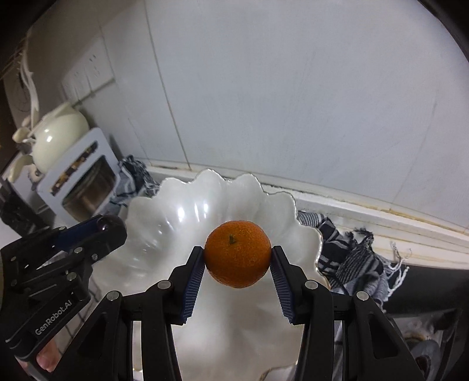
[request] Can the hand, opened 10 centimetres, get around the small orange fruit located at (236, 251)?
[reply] Yes
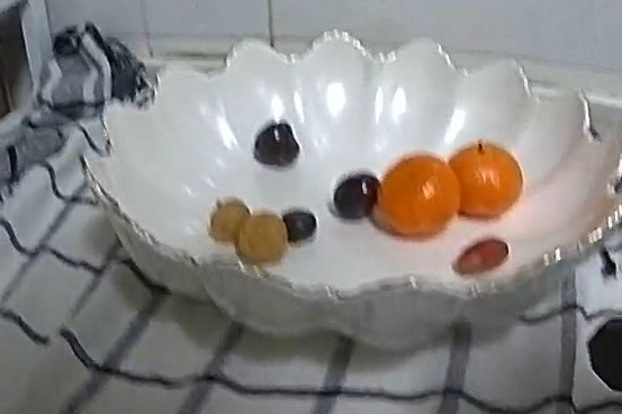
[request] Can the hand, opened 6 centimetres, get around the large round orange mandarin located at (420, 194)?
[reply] Yes
